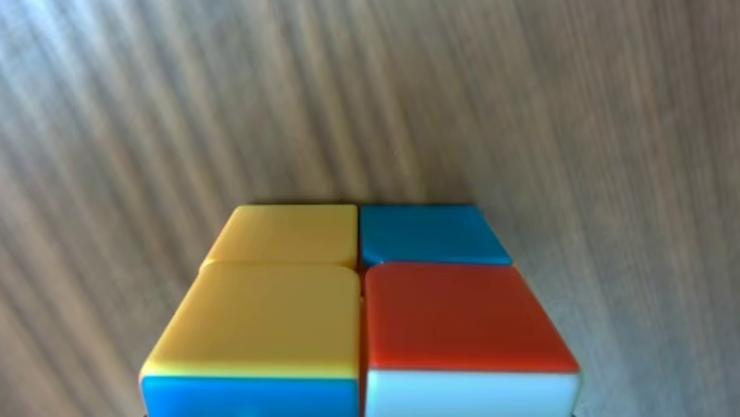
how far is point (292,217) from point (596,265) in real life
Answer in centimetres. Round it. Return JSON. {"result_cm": 7}
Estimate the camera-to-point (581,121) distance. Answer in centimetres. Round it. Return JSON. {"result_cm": 9}
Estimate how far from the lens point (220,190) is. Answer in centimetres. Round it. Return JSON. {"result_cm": 10}
